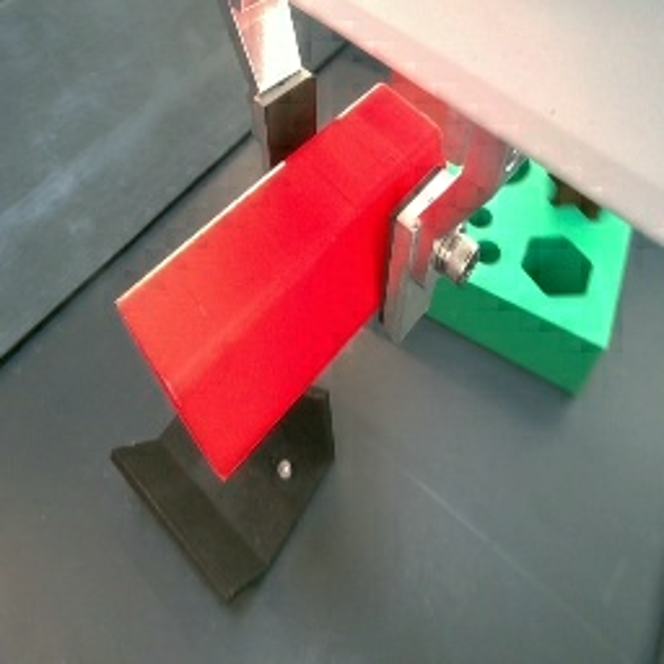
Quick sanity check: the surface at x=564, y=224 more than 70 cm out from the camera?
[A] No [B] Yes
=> [A] No
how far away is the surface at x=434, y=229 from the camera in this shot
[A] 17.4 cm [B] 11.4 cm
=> [B] 11.4 cm
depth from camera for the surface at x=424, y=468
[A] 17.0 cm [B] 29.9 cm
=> [B] 29.9 cm
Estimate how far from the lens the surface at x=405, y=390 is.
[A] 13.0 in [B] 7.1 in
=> [A] 13.0 in
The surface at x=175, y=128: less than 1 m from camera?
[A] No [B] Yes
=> [B] Yes
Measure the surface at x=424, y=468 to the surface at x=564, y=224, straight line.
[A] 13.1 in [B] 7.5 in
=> [B] 7.5 in
